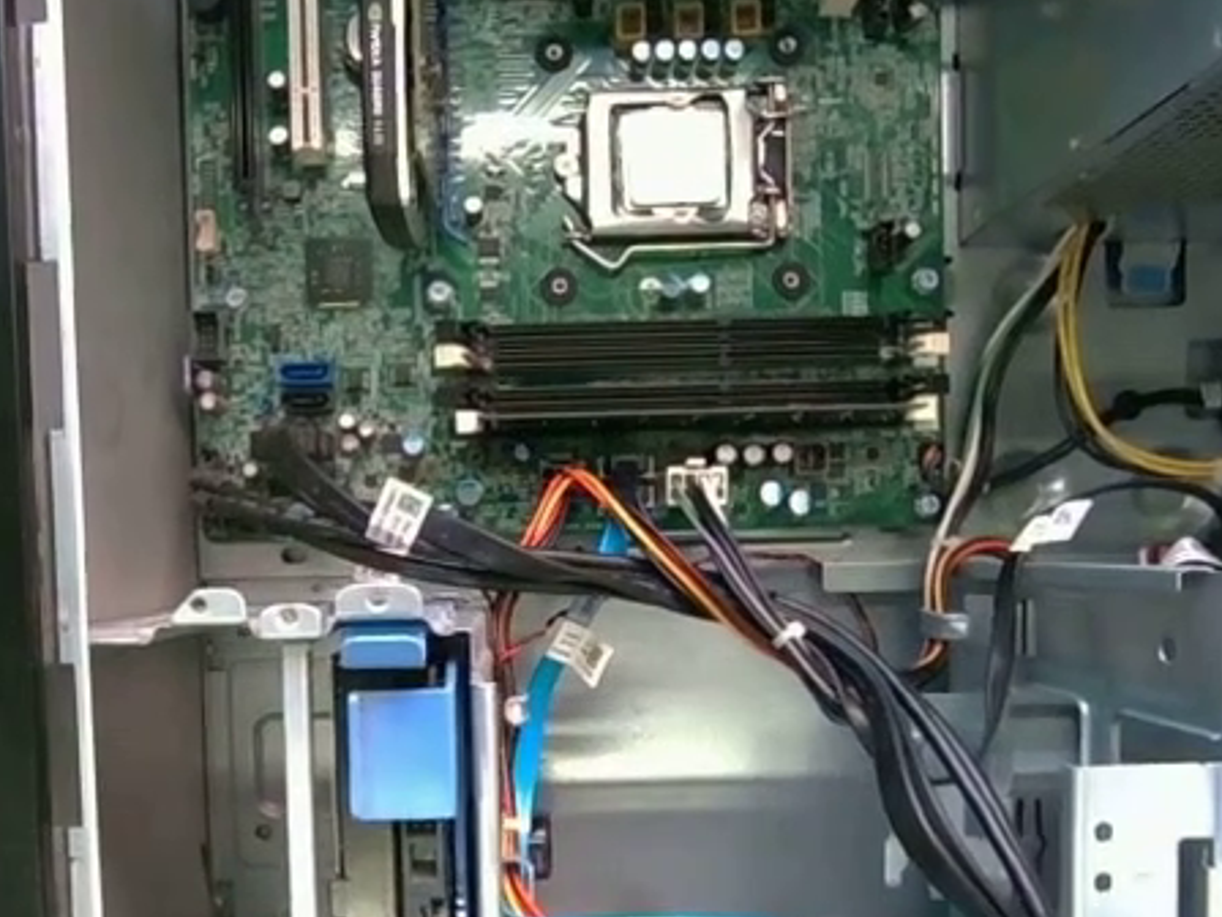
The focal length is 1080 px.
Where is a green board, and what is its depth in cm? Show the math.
Pixel: (295, 246)
Endpoints: (197, 237), (939, 237)
Size in the image = 939 - 197 = 742 px
Real size: about 24.0 cm
Distance = focal length * real size / size in the image = 1080 * 24.0 / 742 = 34.9 cm
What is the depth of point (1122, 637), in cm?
25.0
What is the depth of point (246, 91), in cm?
34.3
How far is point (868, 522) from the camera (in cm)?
35.5
